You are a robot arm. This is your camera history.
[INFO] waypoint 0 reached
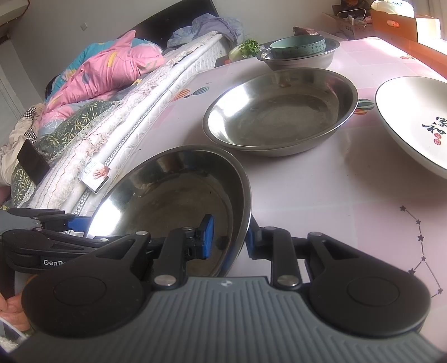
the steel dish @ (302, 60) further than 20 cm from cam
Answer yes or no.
yes
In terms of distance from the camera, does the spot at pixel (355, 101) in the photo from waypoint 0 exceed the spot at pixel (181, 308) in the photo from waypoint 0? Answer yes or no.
yes
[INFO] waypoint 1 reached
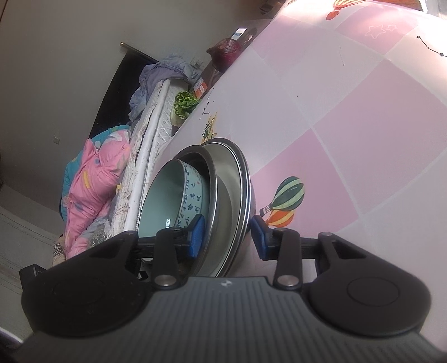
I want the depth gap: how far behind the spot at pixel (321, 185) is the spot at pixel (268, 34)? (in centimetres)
19.0
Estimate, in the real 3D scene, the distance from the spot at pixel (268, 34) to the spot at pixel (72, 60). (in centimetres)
205.1
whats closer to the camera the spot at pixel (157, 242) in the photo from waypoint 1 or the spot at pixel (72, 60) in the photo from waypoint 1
spot at pixel (157, 242) in the photo from waypoint 1
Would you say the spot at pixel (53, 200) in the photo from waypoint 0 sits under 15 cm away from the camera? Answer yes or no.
no
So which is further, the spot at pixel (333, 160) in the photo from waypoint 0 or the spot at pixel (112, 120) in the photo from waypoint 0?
spot at pixel (112, 120) in the photo from waypoint 0
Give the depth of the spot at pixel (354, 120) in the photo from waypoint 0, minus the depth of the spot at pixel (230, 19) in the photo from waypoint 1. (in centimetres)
-120.3
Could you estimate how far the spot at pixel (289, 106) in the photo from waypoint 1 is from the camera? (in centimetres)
21.6
